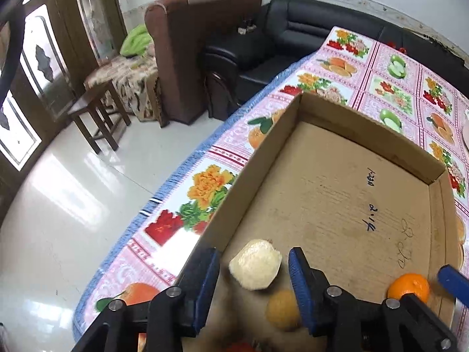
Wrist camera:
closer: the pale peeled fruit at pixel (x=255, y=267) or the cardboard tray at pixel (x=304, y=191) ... pale peeled fruit
